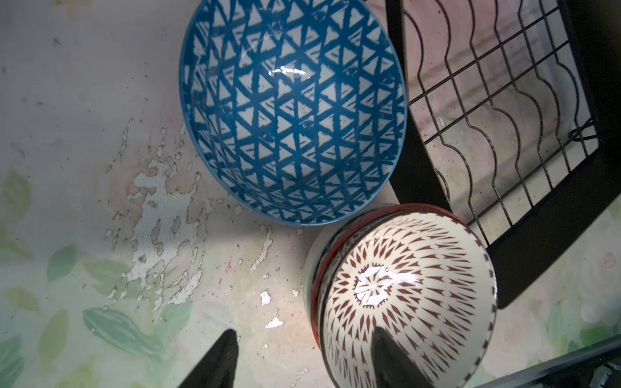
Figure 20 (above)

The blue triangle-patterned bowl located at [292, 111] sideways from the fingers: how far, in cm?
Left by 0.5 cm

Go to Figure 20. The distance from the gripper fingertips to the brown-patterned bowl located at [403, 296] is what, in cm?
11.6 cm

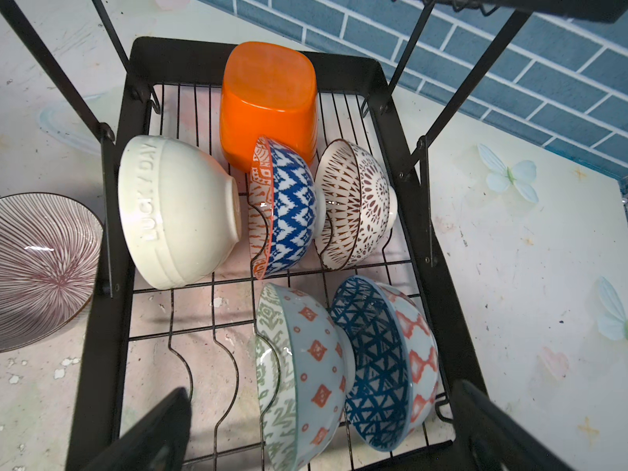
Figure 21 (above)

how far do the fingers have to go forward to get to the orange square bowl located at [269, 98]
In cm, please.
20.3 cm

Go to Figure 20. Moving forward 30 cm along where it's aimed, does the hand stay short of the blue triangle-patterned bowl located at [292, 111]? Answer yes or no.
No

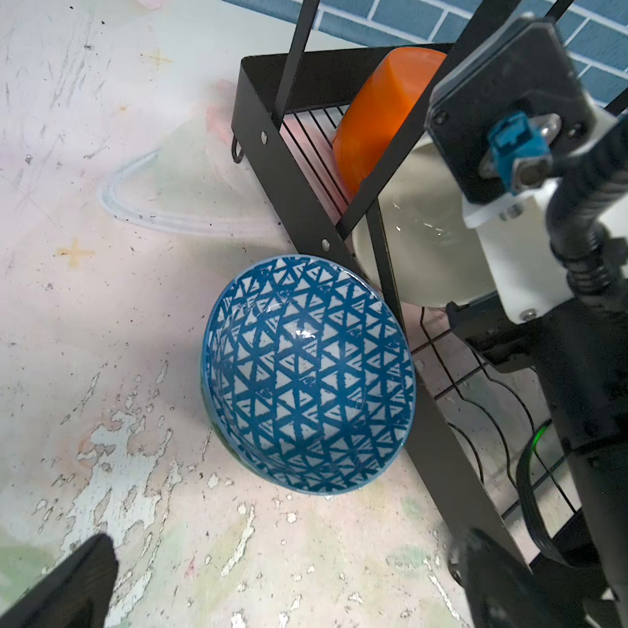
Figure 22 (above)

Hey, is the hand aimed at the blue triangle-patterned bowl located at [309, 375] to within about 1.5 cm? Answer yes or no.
No

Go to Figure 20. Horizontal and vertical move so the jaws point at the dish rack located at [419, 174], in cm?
Right by 8.8 cm and up by 3.9 cm

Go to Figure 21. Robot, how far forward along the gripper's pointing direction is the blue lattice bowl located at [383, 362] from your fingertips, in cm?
11.2 cm

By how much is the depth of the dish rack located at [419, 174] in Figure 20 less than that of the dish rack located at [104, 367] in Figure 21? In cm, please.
2.8 cm

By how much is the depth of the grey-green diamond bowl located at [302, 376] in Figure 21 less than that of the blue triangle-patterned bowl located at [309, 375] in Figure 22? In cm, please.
8.7 cm

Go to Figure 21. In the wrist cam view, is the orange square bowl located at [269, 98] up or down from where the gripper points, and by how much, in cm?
Up by 9.2 cm

